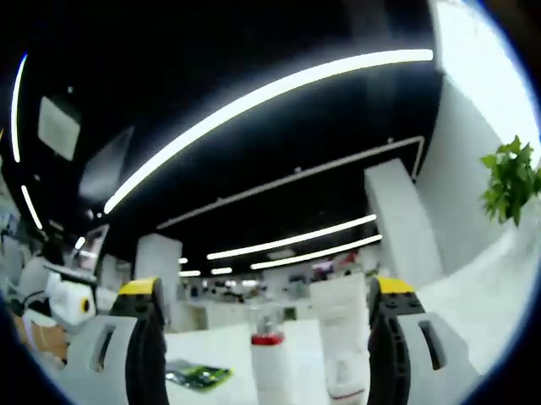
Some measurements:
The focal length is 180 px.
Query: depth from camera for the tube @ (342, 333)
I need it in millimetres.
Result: That's 130mm.
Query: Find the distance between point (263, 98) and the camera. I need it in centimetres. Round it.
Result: Around 152cm.
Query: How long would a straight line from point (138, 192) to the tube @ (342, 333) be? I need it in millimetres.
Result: Approximately 4125mm.
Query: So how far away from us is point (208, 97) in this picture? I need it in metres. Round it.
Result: Roughly 1.71m from the viewpoint.
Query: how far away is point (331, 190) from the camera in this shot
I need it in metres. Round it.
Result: Close to 3.33m.
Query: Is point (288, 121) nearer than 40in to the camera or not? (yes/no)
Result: No
